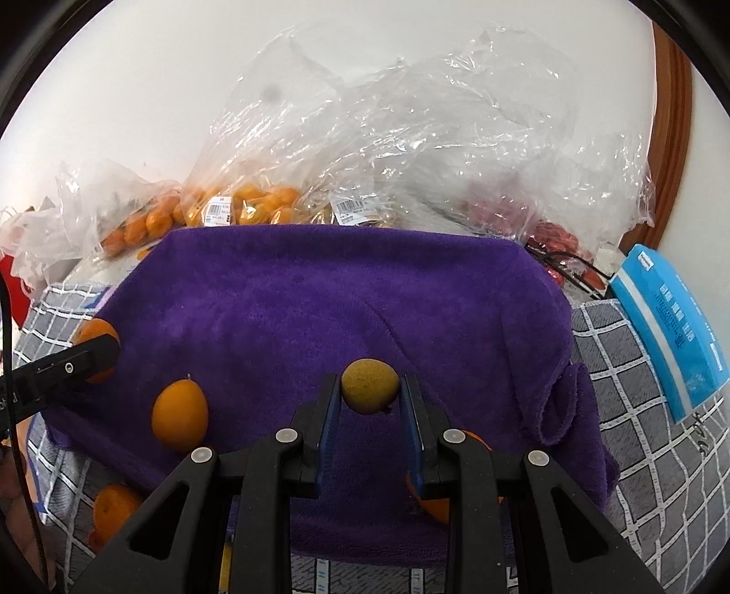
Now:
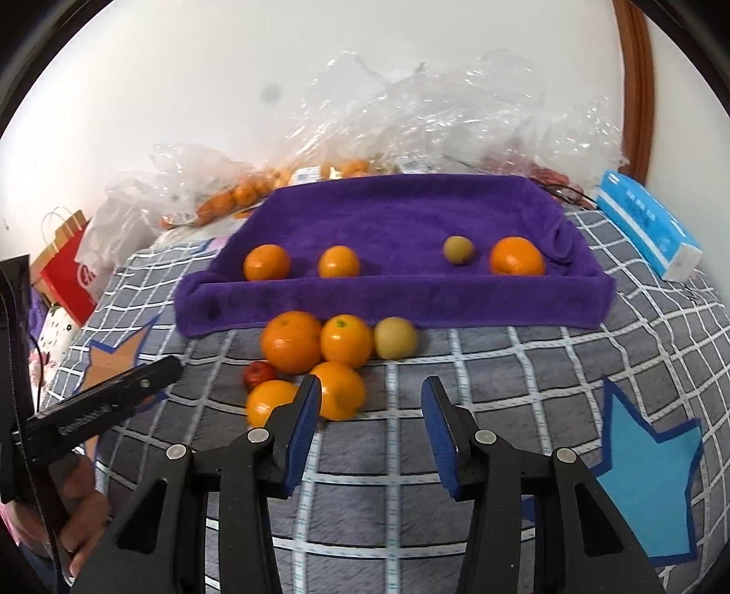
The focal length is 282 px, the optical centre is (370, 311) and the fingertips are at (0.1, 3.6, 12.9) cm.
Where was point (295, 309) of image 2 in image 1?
[120, 480]
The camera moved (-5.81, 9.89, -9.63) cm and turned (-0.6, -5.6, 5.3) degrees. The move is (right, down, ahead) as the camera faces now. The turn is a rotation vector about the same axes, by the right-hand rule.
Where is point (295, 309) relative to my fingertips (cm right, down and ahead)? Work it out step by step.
Match in image 1: (120, 480)
Lens distortion: too large to triangulate
Estimated depth ≈ 19.2 cm
Right of the camera = (x − centre x) × depth ÷ focal length = (295 − 370) × 19.2 ÷ 282 = -5.1 cm
Down from the camera = (y − centre y) × depth ÷ focal length = (309 − 311) × 19.2 ÷ 282 = -0.1 cm
Offset = (right, down, depth) − fingertips = (-5.1, -0.1, 19.2) − (0.1, 3.6, 12.9) = (-5.2, -3.7, 6.3) cm
If I closed now, would that point be between the fingertips? no
